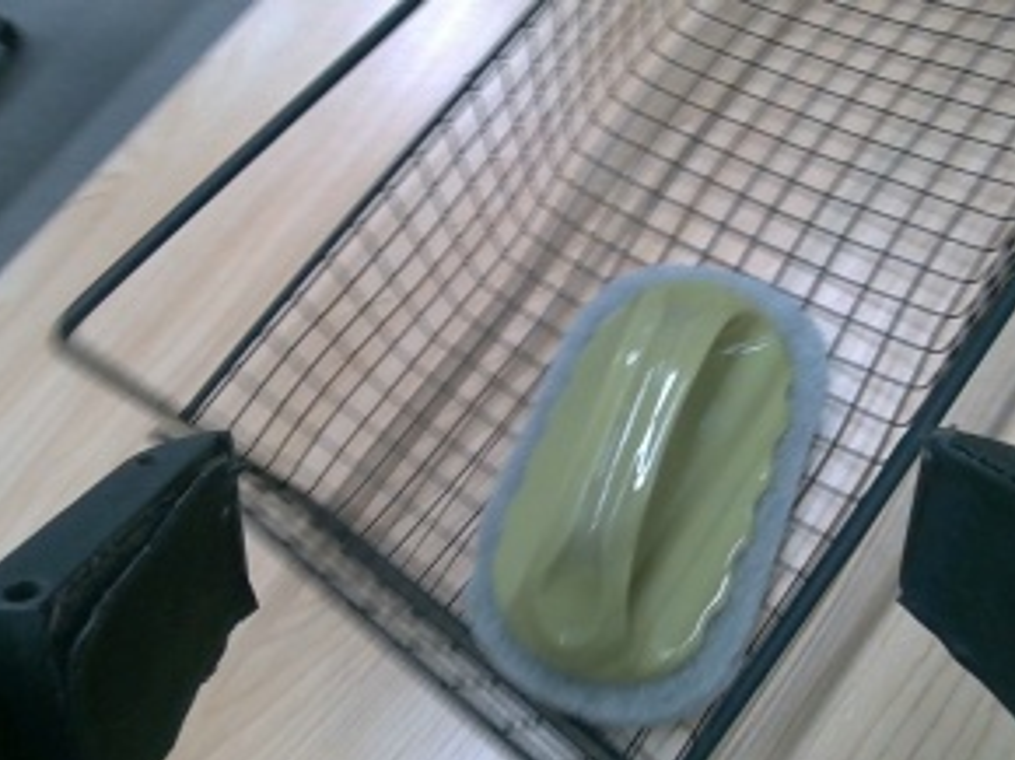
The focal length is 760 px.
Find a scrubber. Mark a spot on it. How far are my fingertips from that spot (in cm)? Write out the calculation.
Where the fingertips would meet: at (555, 471), depth ~ 11.4 cm
Scrubber: at (635, 516), depth ~ 19.4 cm
Ahead = object depth - fingertip depth = 19.4 - 11.4 = 8.0 cm
Right of the fingertips ~ 2.7 cm
Down from the fingertips ~ 1.7 cm
Distance = sqrt(ahead**2 + right**2 + down**2) = sqrt(8.0**2 + 2.7**2 + 1.7**2) = 8.6 cm
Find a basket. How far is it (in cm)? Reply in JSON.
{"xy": [859, 148], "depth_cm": 25.6}
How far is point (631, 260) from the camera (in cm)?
26.5
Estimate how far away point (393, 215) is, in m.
0.30
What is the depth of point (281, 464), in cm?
26.8
